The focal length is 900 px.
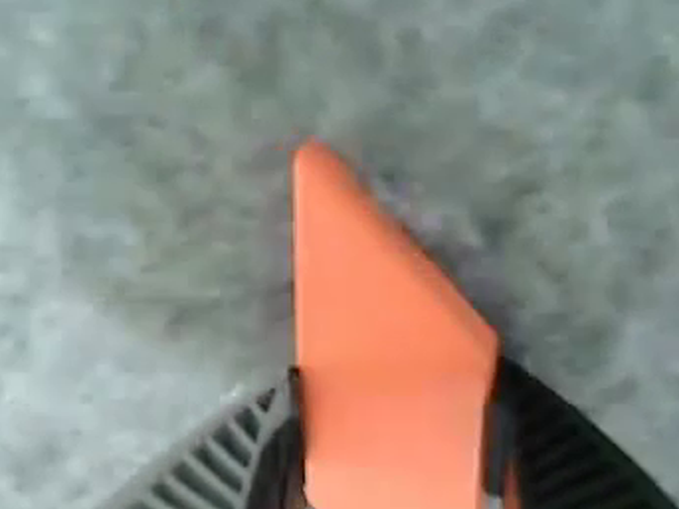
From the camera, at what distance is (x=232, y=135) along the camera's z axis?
107 mm

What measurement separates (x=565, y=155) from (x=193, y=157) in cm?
4.4

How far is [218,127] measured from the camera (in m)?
0.107

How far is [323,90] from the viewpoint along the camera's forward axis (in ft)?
0.343

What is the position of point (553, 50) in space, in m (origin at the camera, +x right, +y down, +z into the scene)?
(0.024, -0.023, 0.100)

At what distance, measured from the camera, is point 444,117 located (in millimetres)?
104

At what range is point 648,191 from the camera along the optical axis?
0.343ft

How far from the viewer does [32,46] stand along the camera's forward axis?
106mm

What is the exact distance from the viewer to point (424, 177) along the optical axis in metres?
0.107

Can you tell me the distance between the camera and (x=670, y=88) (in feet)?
0.329

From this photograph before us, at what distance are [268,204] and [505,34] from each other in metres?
0.034

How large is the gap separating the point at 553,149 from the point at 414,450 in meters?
0.041

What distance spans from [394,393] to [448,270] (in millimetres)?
16

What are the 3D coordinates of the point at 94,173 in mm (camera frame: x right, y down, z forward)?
(-30, -10, 111)

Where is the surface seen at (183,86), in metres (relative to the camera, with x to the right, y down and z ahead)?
(-0.018, -0.020, 0.106)

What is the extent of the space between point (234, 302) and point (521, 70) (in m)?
0.045

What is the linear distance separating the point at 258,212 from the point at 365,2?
0.028 meters

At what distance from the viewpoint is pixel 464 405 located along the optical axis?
108 millimetres
